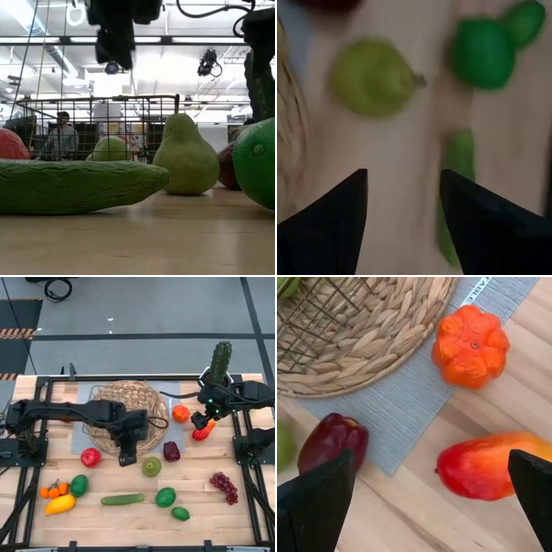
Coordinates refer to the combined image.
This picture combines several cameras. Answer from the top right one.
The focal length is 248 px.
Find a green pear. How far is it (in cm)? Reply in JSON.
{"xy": [372, 76], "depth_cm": 20.6}
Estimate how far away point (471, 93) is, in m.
0.322
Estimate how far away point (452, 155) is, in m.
0.292
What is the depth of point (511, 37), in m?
0.265
